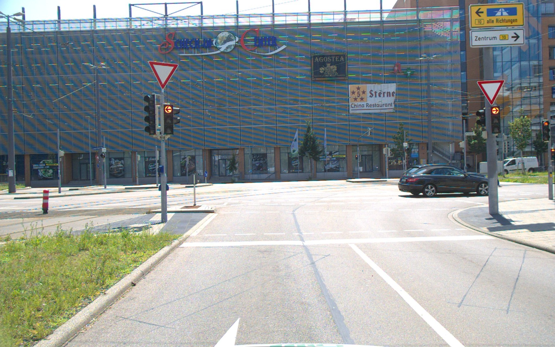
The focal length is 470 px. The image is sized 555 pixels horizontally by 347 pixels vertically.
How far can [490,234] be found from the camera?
429 inches

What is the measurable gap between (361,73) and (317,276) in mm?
70009

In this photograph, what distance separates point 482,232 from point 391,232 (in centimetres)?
219

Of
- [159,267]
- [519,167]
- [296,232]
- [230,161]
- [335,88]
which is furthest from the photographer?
[335,88]

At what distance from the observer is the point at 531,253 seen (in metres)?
8.26

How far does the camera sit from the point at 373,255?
8.25m

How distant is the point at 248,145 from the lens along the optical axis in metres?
69.0

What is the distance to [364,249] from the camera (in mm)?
8976

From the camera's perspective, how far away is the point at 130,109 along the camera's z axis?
228 feet

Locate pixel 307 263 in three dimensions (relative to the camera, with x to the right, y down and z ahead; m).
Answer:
(0.42, 1.44, 7.62)

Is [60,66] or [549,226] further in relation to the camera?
[60,66]

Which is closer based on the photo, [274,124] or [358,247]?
[358,247]

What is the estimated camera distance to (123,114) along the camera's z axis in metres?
69.4

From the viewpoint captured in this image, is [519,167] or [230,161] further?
[230,161]

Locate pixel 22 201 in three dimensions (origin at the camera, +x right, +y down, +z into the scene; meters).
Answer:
(-13.60, 1.55, 24.45)

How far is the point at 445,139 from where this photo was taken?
2702 inches

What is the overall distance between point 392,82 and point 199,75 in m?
28.5

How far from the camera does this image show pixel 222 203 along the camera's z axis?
20.2 m

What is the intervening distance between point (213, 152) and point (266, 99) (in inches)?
454

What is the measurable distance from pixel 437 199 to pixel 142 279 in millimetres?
16496

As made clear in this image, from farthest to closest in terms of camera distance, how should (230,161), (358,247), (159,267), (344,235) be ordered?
(230,161)
(344,235)
(358,247)
(159,267)

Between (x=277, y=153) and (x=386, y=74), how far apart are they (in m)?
19.4

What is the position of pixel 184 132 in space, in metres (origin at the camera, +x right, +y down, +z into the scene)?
(-14.42, -5.41, 69.25)
